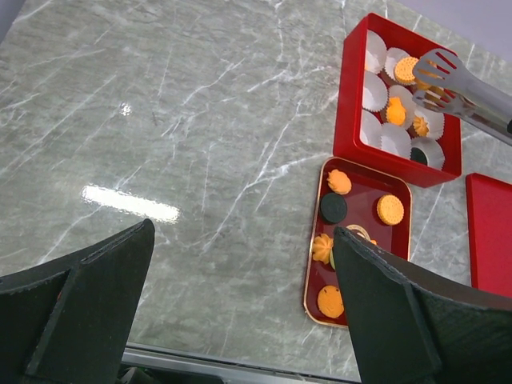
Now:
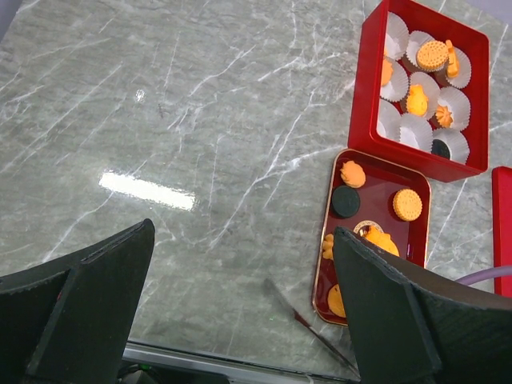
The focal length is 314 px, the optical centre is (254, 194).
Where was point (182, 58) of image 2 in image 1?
[175, 69]
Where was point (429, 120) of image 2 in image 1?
[407, 129]
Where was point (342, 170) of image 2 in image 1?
[329, 179]
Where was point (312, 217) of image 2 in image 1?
[301, 220]
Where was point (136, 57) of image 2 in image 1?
[130, 67]
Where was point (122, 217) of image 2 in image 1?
[117, 221]
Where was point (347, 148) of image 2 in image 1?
[333, 156]
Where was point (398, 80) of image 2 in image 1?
[378, 92]
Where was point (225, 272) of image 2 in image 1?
[218, 274]
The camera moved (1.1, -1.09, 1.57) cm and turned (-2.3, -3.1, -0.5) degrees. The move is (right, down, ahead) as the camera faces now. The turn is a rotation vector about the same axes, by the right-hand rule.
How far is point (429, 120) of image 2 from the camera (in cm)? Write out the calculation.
In image 1: (407, 129)
Lens distortion: small
Corrected for the turn = (407, 129) rotated by (2.3, 3.1, 0.5) degrees = (431, 115)
Disparity in y = 115 - 120 = -5 px, too small to triangulate
Depth by eye ~ 52.7 cm
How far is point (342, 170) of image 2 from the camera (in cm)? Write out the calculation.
In image 1: (329, 179)
Lens distortion: small
Corrected for the turn = (329, 179) rotated by (2.3, 3.1, 0.5) degrees = (348, 167)
Disparity in x = 348 - 342 = 6 px, too small to triangulate
Depth by eye ~ 44.0 cm
